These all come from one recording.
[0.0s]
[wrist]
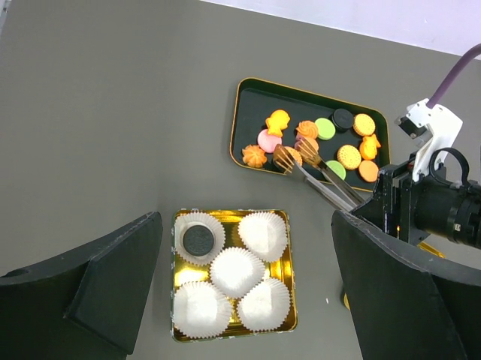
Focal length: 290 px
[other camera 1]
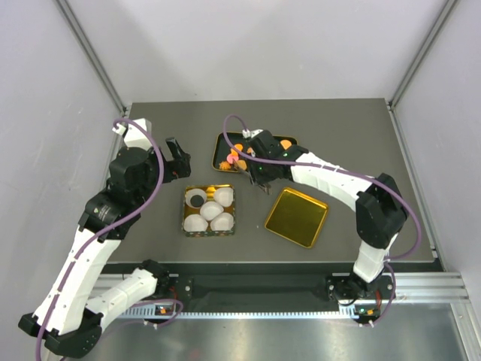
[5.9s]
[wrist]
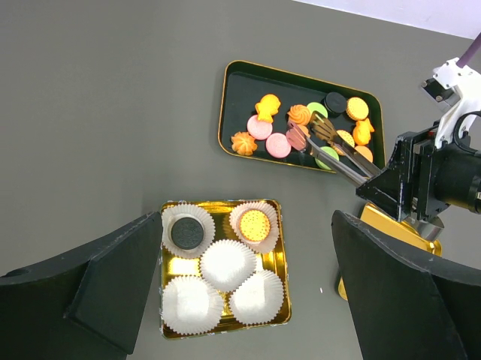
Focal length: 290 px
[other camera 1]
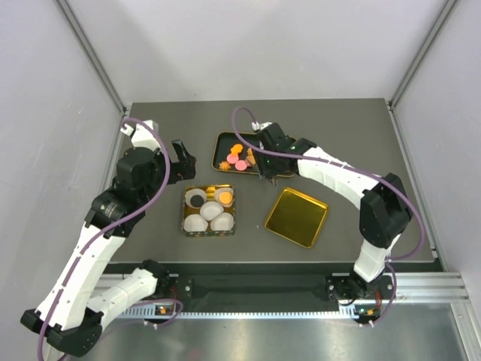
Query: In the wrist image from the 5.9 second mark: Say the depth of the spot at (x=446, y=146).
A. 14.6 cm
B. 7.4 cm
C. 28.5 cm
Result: C. 28.5 cm
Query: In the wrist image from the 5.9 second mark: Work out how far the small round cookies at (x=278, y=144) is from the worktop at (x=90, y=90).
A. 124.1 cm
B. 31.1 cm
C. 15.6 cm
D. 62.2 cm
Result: B. 31.1 cm
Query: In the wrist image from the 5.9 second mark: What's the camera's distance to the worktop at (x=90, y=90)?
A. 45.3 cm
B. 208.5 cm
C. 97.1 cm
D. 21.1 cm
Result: A. 45.3 cm
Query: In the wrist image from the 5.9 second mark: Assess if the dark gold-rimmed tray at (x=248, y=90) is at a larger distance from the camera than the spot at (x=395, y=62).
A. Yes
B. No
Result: B. No
